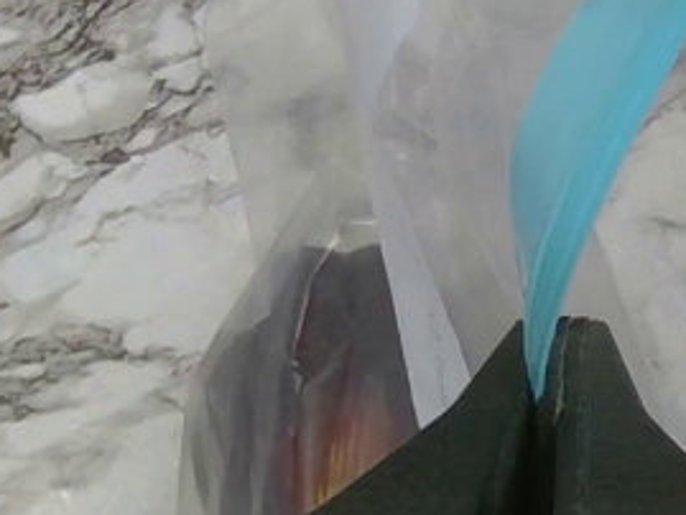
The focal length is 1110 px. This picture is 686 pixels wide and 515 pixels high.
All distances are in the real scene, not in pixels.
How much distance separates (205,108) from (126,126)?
2.4cm

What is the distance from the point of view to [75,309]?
355mm

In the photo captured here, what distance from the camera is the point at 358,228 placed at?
1.151 ft

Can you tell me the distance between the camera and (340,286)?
1.129ft

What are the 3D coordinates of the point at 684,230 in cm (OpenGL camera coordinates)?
(11.2, 0.8, -35.0)

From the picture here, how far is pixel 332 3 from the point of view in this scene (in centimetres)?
36.2

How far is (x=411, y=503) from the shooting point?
8.7cm

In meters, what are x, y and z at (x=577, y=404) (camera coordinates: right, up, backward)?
(0.023, -0.015, -0.108)

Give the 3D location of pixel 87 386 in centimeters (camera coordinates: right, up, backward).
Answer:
(-7.1, -3.7, -35.1)

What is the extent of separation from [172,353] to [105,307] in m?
0.024

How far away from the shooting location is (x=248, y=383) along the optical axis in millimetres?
348

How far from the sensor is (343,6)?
1.183ft

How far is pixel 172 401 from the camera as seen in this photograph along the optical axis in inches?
13.74

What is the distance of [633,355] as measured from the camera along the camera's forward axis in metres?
0.344
